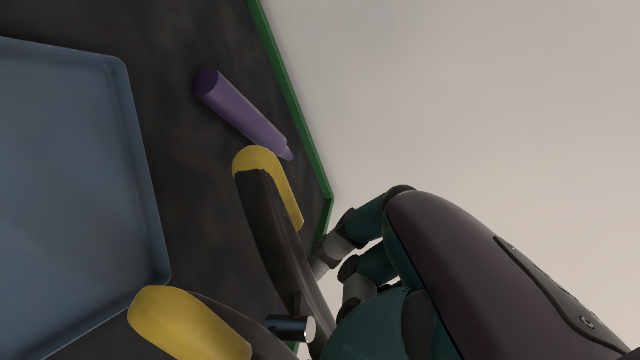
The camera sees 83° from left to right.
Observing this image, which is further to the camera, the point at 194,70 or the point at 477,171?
the point at 477,171

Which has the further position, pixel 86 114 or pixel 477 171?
pixel 477 171

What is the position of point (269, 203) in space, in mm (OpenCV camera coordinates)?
(-24, 11, 171)

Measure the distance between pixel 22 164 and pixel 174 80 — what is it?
110mm

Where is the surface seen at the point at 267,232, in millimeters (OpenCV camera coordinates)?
(-26, 26, 177)

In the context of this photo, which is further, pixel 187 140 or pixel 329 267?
pixel 187 140

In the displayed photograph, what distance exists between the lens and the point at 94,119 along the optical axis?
0.580 ft

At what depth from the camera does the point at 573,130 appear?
0.37 m

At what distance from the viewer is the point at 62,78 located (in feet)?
0.54

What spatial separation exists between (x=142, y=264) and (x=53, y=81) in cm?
9.8

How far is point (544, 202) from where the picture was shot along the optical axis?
1.414 feet

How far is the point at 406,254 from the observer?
108mm

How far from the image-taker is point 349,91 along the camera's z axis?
38.8 centimetres

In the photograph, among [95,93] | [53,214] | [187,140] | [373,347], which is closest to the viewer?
[373,347]

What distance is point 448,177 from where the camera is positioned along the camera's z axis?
0.43m

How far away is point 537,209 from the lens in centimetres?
44.0

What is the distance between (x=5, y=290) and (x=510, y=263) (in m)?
0.17

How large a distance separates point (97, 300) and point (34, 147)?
7.3 cm

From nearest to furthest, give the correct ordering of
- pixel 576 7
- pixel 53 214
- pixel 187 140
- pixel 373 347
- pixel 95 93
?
pixel 373 347
pixel 53 214
pixel 95 93
pixel 187 140
pixel 576 7

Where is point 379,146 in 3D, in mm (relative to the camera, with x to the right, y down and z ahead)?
(70, -40, 426)

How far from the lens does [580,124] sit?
36.1cm

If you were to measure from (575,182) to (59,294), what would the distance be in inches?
18.61

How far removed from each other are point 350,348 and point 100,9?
0.20m
